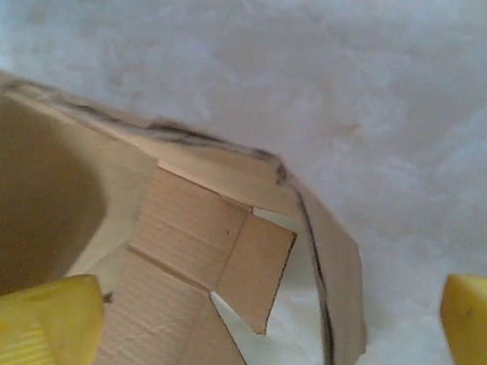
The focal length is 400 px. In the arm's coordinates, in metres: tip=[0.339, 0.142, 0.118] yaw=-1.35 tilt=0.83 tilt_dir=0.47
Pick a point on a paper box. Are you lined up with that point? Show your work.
Paper box: pixel (210, 232)
Spot straight below the gripper: (329, 290)
Error right in the picture ≈ -0.062 m
Error up in the picture ≈ 0.030 m
Picture right, in the arm's axes = (cos(yaw), sin(yaw)) = (cos(-1.35), sin(-1.35)) = (0.219, -0.976)
Picture up, in the arm's axes = (-sin(yaw), cos(yaw)) = (0.976, 0.219)
Move = error right × picture right + error up × picture up = -0.062 × (0.219, -0.976) + 0.030 × (0.976, 0.219) = (0.016, 0.067) m
Target = tip + move = (0.339, 0.142) + (0.016, 0.067) = (0.355, 0.209) m
Distance to move = √(0.016² + 0.067²) = 0.069 m
Lined up (within 0.02 m)? 0.069 ≥ 0.02, so no
